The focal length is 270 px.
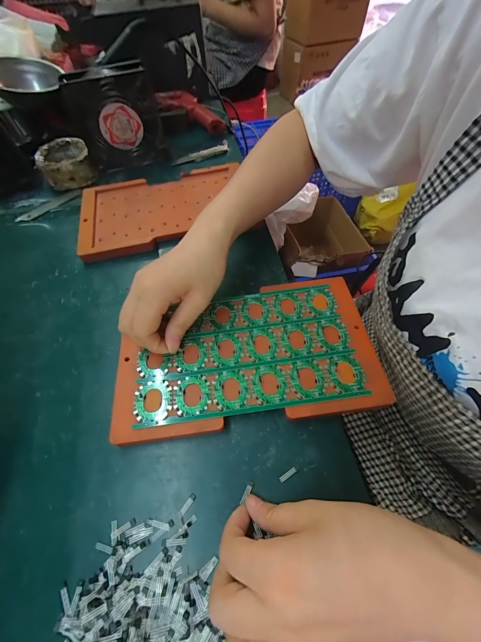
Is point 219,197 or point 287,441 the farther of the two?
point 219,197

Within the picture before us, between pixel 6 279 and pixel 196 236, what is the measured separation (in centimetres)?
26.3

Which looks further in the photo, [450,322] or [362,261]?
[362,261]

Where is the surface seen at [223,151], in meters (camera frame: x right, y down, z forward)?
(-0.029, -0.294, 0.466)

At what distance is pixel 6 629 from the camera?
17.5 centimetres

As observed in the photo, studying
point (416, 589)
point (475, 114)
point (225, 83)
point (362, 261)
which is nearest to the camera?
point (416, 589)

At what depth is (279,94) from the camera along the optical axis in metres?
2.216

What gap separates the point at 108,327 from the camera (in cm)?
29.4

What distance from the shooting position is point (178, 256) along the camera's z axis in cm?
23.5

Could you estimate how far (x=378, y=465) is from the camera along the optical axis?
285 millimetres

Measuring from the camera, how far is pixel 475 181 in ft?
0.584

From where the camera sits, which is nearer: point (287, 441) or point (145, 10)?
point (287, 441)

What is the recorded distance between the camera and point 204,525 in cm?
19.9

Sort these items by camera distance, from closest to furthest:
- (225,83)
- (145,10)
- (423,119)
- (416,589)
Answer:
(416,589), (423,119), (145,10), (225,83)

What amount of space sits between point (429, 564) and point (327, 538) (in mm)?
48

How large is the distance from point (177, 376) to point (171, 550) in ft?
0.411

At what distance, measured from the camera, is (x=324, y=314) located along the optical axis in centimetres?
27.3

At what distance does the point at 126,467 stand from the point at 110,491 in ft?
0.063

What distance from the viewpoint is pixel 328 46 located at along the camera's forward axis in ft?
6.291

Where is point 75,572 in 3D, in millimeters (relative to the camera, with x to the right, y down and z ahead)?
(-116, 176, 188)

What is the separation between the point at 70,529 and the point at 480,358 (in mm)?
309

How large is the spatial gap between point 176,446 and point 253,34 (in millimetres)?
1446

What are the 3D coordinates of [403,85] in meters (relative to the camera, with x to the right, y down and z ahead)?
(0.125, -0.179, 0.204)
